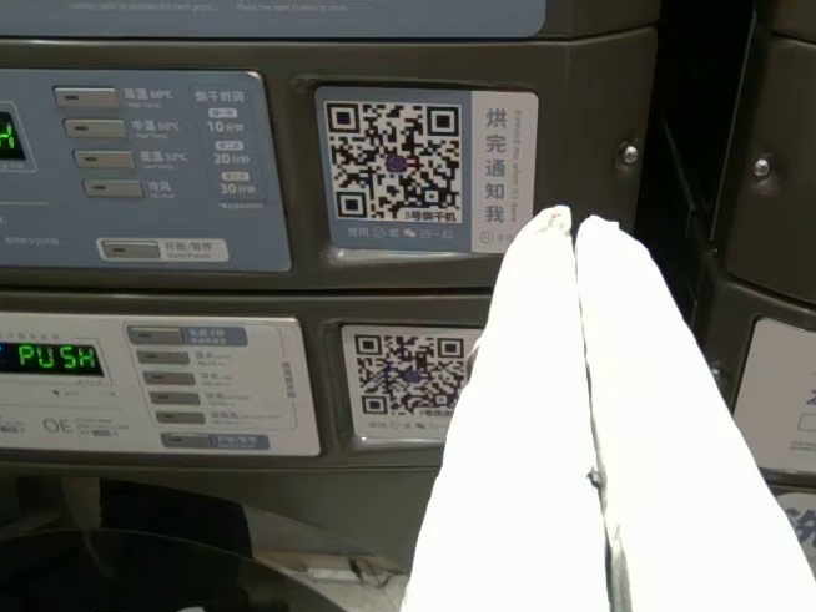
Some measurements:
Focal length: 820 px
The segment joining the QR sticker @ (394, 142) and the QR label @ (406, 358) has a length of thirteen centimetres.
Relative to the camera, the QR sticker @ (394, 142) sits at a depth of thirty-eight centimetres.
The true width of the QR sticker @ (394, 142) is six centimetres.
